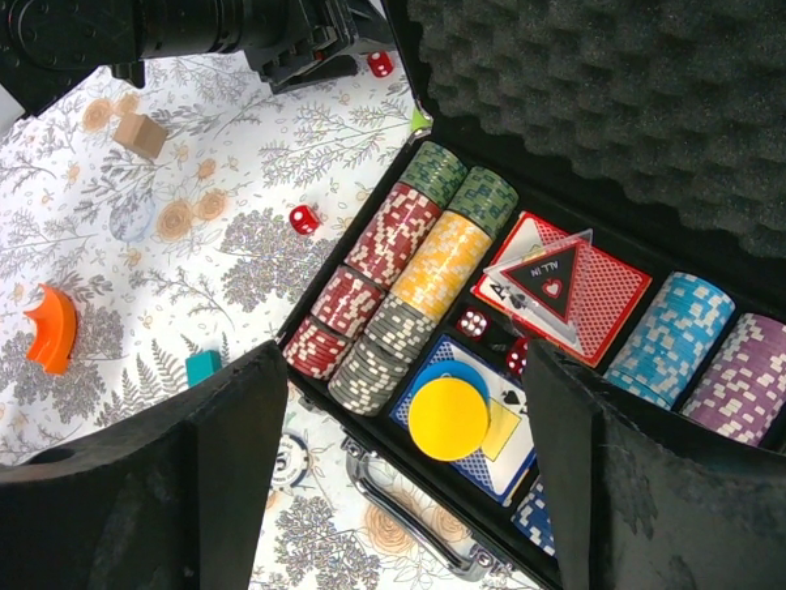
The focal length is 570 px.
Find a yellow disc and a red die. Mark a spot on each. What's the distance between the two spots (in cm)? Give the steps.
Yellow disc: pixel (449, 414), depth ≈ 34.5 cm
Red die: pixel (303, 218), depth ≈ 45.2 cm
Offset across the image ≈ 17.1 cm
Depth offset = 45.2 − 34.5 = 10.7 cm
Total distance = √(offset across the image² + depth offset²) = √(17.1² + 10.7²) = 20.2 cm
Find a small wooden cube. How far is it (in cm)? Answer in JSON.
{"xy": [142, 136], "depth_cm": 53.0}
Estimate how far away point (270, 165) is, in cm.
49.6
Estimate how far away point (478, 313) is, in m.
0.37
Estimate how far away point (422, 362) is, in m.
0.38
